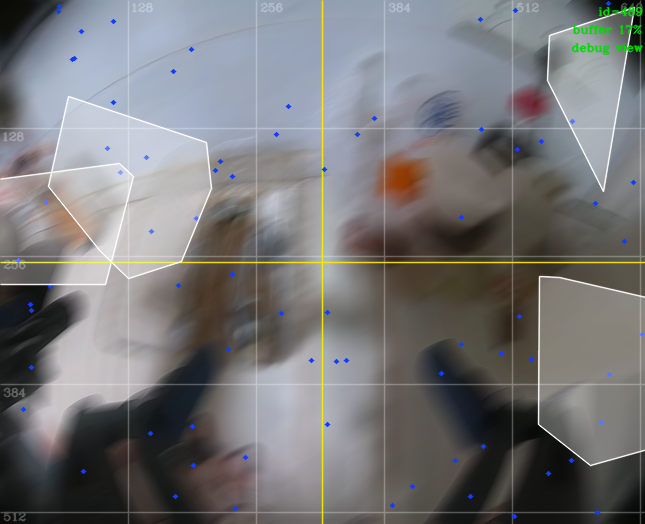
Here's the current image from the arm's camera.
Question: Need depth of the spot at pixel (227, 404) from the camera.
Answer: 22.6 cm.

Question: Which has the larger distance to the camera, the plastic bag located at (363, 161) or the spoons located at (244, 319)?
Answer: The spoons.

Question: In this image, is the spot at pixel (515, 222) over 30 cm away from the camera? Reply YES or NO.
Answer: NO.

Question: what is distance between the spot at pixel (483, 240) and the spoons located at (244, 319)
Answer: 24.5 cm.

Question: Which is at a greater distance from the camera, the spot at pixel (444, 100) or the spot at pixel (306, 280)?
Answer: The spot at pixel (306, 280).

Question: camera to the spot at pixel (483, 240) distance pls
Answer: 16.8 cm.

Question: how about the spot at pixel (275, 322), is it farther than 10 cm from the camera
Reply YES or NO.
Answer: YES.

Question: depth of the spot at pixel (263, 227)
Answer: 31.6 cm.

